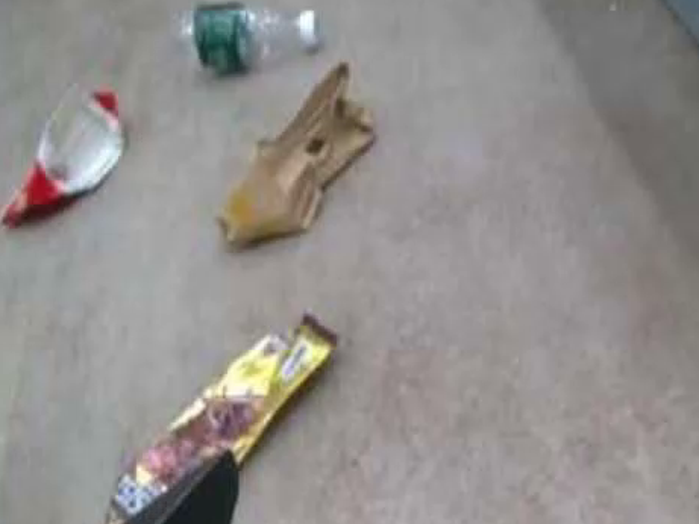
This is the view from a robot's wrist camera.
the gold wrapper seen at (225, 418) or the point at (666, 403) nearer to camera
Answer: the point at (666, 403)
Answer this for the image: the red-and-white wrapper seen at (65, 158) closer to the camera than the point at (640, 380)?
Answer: nope
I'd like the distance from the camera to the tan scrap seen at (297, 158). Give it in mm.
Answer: 748 millimetres
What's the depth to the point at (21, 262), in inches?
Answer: 33.8 inches
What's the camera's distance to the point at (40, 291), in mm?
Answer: 818 millimetres
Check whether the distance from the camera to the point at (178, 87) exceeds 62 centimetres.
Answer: yep
